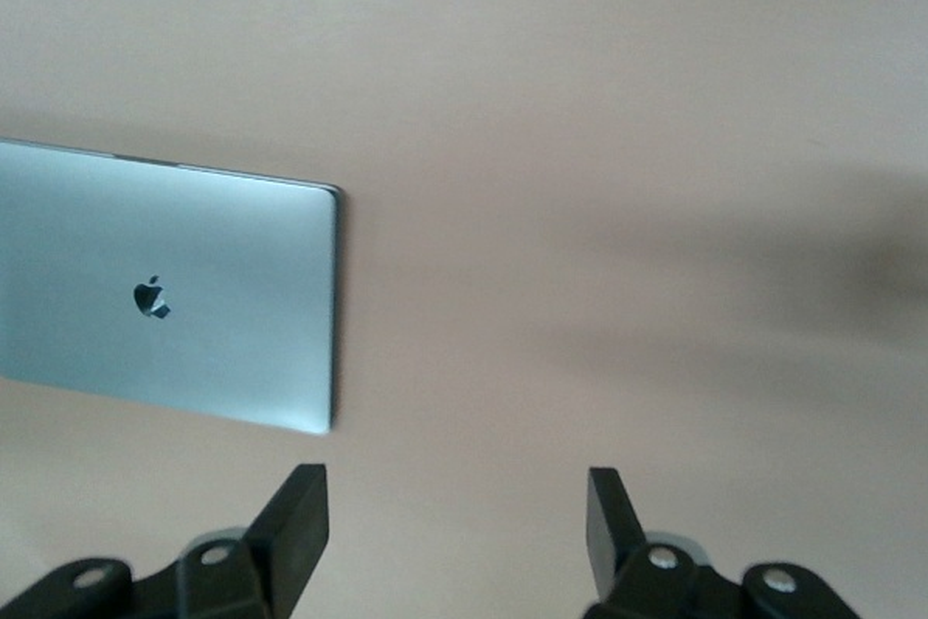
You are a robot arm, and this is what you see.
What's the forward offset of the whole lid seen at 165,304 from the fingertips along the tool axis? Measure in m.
About 0.321 m, forward only.

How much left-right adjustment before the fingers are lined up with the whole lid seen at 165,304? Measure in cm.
That's 25.6 cm left.

